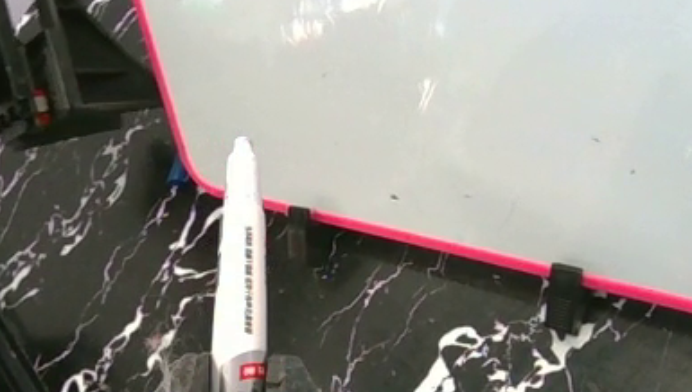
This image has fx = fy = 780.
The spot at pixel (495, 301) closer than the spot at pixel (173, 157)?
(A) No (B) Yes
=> (B) Yes
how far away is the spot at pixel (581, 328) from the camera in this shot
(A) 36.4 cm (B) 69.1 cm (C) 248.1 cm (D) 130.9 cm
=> (A) 36.4 cm
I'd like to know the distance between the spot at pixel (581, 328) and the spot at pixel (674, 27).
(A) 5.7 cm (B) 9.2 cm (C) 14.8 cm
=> (C) 14.8 cm
